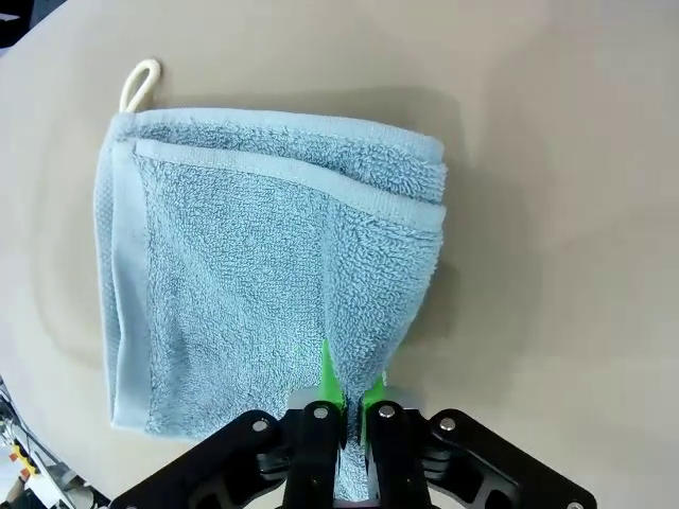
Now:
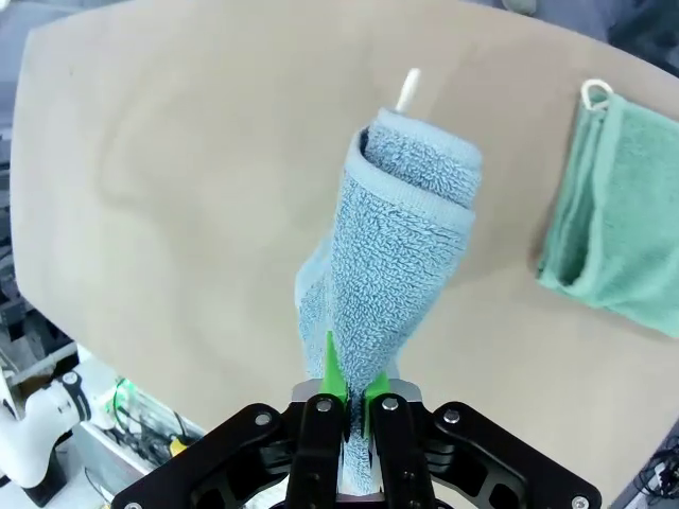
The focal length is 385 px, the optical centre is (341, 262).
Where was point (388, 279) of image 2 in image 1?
moved
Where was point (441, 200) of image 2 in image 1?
moved
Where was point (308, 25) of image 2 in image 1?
out of view
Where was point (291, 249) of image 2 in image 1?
hidden
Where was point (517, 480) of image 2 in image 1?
on the gripper
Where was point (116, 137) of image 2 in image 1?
[43, 257]
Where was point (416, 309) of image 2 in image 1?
moved
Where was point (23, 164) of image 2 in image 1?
out of view
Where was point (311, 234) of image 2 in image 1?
hidden
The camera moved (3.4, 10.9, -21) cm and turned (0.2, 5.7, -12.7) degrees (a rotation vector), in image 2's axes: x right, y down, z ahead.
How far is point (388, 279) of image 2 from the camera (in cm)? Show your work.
Same point in image 1: it moved, so can't triangulate
Estimated depth ~ 11.5 cm
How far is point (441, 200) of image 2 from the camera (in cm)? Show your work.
Same point in image 1: it moved, so can't triangulate
Estimated depth ~ 10.8 cm
